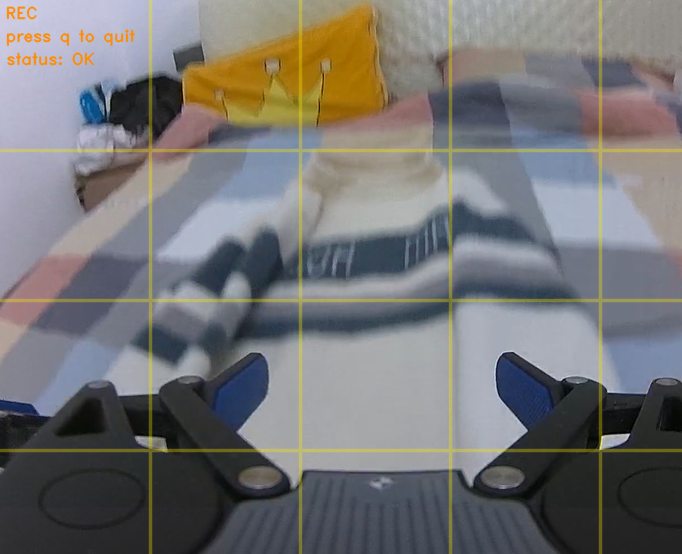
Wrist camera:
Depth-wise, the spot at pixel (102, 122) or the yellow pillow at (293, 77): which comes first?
the yellow pillow at (293, 77)
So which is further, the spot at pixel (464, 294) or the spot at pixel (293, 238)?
the spot at pixel (293, 238)
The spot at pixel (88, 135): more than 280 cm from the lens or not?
no
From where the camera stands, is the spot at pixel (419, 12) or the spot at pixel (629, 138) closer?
the spot at pixel (629, 138)
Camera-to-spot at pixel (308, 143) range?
approx. 86.3 cm
